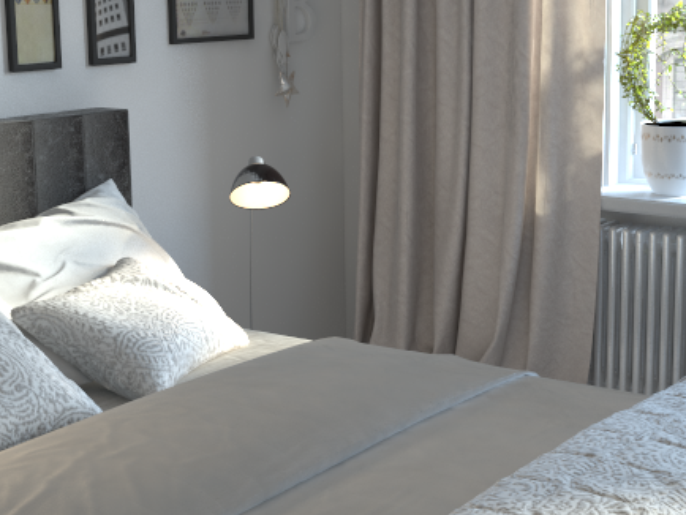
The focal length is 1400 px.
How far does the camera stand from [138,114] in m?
4.06

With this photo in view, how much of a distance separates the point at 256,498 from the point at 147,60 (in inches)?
79.8

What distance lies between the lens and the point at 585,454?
235cm

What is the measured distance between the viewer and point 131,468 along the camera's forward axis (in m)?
2.35

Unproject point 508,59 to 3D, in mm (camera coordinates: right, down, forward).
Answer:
(494, -593, 4156)

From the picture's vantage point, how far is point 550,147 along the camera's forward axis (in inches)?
161

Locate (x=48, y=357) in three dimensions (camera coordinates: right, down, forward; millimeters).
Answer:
(-612, 208, 2974)

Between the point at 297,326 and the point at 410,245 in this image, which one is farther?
the point at 297,326

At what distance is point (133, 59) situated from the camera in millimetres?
3992

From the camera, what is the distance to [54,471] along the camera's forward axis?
2.36 m

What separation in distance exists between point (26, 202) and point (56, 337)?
0.69 meters

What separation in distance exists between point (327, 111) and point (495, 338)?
1.06 metres

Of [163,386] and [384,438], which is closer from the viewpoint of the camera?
[384,438]

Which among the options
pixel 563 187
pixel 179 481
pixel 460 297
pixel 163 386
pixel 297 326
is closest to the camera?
pixel 179 481

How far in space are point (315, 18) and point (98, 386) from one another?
1.94m

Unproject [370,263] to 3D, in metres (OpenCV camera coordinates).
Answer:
(0.09, 0.02, 4.55)

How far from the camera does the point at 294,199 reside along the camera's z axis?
4684mm

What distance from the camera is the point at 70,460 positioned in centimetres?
240

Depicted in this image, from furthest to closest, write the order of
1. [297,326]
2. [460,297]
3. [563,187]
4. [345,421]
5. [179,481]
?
[297,326], [460,297], [563,187], [345,421], [179,481]

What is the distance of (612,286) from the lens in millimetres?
4179

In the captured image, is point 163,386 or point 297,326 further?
point 297,326

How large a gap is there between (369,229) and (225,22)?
31.2 inches

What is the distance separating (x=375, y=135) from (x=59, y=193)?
1.20 metres
